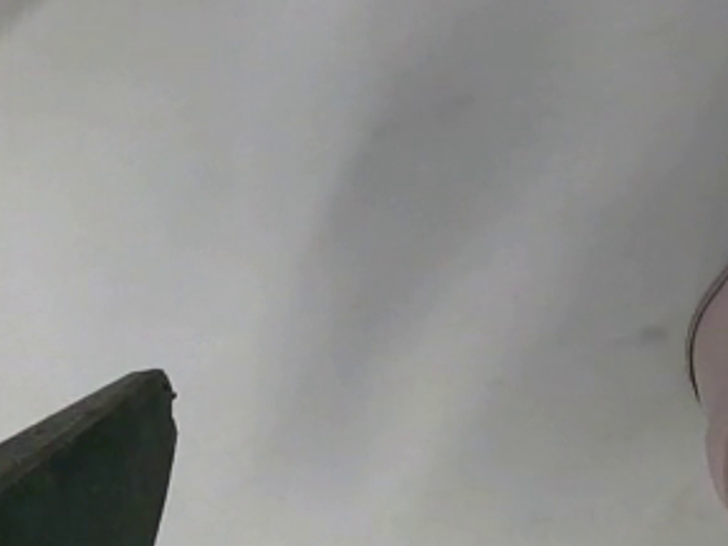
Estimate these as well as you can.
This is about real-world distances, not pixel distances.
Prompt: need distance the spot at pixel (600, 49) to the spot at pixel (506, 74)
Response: About 1.8 centimetres

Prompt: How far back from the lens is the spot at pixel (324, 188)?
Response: About 19.6 centimetres

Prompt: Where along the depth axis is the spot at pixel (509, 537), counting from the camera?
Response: About 20.2 centimetres

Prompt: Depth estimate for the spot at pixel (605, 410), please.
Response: About 19.2 centimetres

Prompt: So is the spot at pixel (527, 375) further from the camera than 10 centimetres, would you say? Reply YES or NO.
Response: YES

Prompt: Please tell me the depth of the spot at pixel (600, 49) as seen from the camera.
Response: About 17.7 centimetres

